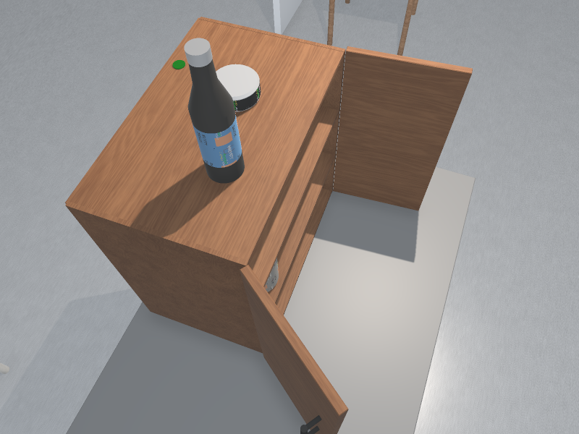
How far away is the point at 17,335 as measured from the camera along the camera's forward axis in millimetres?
1796

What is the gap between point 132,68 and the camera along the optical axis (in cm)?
253.2

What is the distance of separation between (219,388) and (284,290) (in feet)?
0.850

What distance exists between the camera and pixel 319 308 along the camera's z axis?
3.636ft

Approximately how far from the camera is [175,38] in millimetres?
2645

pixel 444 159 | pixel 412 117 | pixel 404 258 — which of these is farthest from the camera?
pixel 444 159

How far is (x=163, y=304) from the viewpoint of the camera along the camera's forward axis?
1.009m

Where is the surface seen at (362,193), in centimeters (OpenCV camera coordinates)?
(18.9, -6.1, 124.3)

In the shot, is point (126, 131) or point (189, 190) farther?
point (126, 131)

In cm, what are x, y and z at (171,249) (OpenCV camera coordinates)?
(-17.7, 4.9, 71.4)

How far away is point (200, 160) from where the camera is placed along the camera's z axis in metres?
0.756

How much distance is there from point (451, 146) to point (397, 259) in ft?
4.008

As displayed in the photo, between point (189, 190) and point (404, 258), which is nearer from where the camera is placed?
point (189, 190)

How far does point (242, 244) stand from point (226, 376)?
1.565 feet

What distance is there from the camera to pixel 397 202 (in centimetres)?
123.1

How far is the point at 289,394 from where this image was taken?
0.979 meters

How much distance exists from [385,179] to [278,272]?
387 mm

